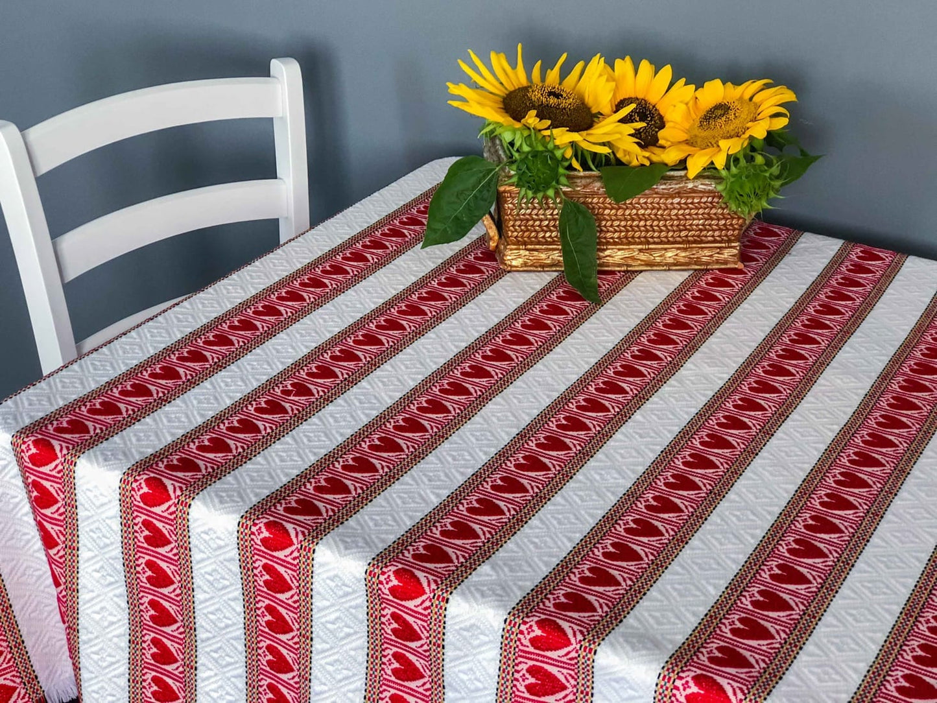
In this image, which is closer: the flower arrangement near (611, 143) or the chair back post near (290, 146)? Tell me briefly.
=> The flower arrangement, it seems.
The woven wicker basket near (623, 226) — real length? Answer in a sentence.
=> It's about 30 centimeters long.
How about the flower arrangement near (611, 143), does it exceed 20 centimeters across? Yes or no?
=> yes
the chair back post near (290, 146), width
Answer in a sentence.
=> I'd say 4 centimeters.
